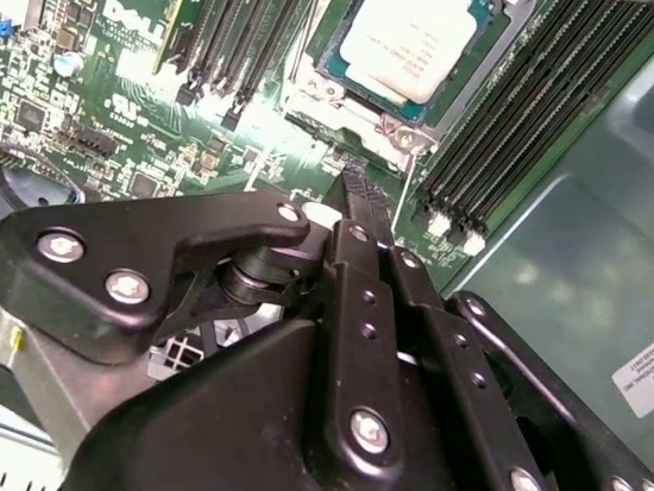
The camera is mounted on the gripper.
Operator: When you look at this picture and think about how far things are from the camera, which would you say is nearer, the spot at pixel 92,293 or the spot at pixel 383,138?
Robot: spot at pixel 92,293
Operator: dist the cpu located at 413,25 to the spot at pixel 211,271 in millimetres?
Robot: 133
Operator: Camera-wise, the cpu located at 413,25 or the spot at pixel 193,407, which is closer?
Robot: spot at pixel 193,407
